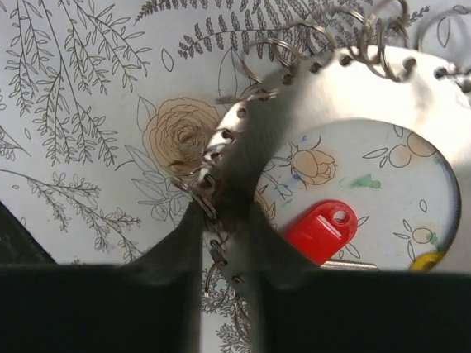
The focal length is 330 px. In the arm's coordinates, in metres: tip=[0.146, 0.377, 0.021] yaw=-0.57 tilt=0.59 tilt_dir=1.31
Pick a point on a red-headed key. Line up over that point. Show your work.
Red-headed key: pixel (322, 229)
Going straight down, the gripper lands at: (229, 207)
Error right in the picture ≈ 0.043 m
Error up in the picture ≈ -0.007 m
Picture right, in the arm's axes = (cos(yaw), sin(yaw)) = (cos(-0.57), sin(-0.57)) = (0.842, -0.540)
Picture up, in the arm's axes = (-sin(yaw), cos(yaw)) = (0.540, 0.842)
Move = error right * picture right + error up * picture up = 0.043 * (0.842, -0.540) + (-0.007) * (0.540, 0.842) = (0.032, -0.029) m
Goal = tip + move = (0.146, 0.377) + (0.032, -0.029) = (0.178, 0.348) m
Distance to move = sqrt(0.032^2 + (-0.029)^2) = 0.043 m
Lined up to begin with (within 0.02 m)? 0.043 >= 0.02, so no
